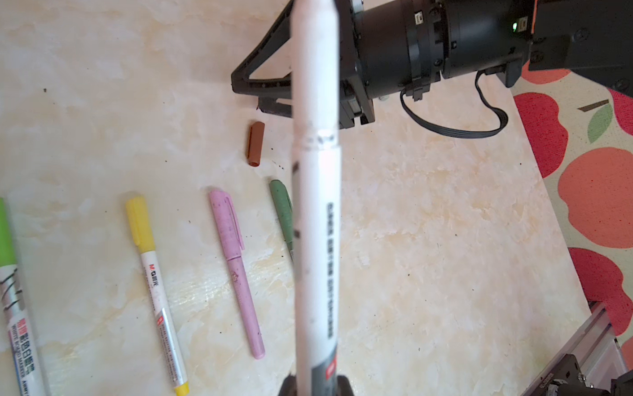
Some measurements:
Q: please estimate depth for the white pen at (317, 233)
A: 6.0cm
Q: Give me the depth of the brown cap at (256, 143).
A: 30.1cm
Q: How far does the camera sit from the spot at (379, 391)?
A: 29.7cm
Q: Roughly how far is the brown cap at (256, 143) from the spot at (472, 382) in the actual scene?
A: 37.4cm
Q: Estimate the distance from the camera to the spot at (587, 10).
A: 15.3cm
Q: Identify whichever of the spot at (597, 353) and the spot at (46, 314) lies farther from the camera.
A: the spot at (597, 353)
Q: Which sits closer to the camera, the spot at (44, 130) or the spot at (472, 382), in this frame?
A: the spot at (44, 130)
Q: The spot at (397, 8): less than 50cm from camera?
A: yep
